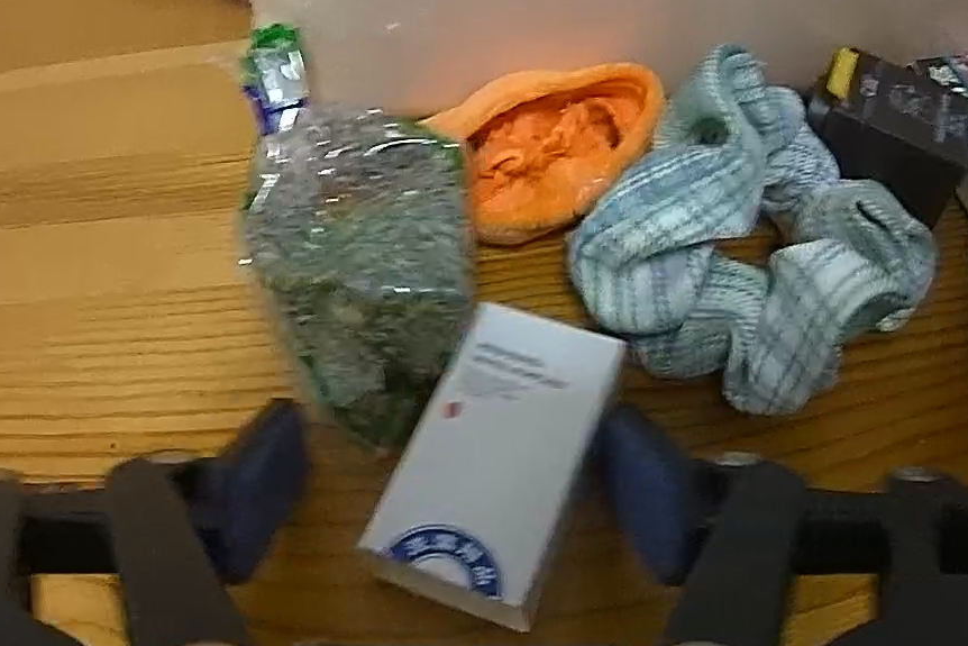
1. Before the grasp: does the white cardboard box at (464, 528) fit within a 0.076 metres grip aperture? True or false?
True
